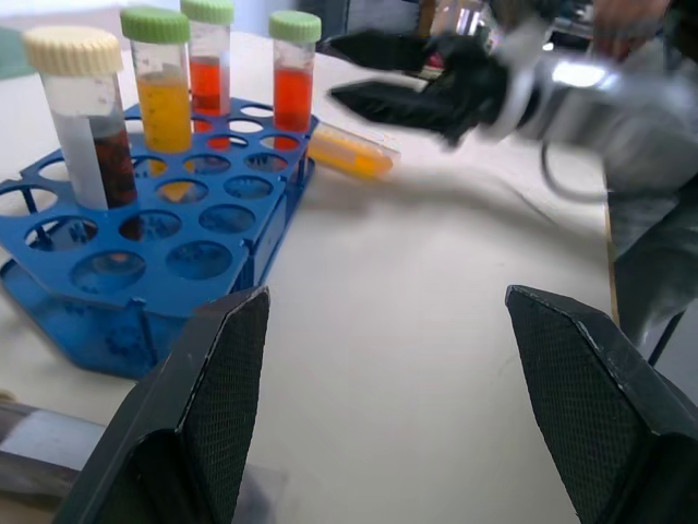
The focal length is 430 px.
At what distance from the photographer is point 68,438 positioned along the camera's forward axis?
0.149 meters

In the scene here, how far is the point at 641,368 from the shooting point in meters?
0.066

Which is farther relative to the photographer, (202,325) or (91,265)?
(91,265)

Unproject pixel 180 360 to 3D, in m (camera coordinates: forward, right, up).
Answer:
(0.068, -0.026, -0.015)

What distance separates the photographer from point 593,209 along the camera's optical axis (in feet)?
1.300

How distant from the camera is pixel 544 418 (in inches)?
3.35

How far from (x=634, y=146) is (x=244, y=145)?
0.955 ft

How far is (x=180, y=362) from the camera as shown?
0.220 feet

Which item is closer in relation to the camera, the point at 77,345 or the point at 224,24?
the point at 77,345

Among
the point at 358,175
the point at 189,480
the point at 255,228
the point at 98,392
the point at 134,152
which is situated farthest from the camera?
the point at 358,175

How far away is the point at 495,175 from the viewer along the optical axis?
0.422m

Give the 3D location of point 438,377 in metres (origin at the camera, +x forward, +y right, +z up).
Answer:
(0.219, 0.046, -0.058)

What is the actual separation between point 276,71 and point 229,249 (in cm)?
16.7

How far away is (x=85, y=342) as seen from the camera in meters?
0.202

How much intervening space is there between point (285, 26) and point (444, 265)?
7.60 inches

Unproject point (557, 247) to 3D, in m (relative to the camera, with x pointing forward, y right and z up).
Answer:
(0.335, 0.163, 0.013)

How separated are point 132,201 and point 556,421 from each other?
0.222 m

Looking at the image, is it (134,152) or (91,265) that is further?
(134,152)

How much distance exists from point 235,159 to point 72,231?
0.345ft

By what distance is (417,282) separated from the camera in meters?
0.275

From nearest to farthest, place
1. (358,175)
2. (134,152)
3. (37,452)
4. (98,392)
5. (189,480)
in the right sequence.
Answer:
(189,480) → (37,452) → (98,392) → (134,152) → (358,175)

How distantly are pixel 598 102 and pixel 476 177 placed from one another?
0.125m

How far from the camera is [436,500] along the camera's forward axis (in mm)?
170
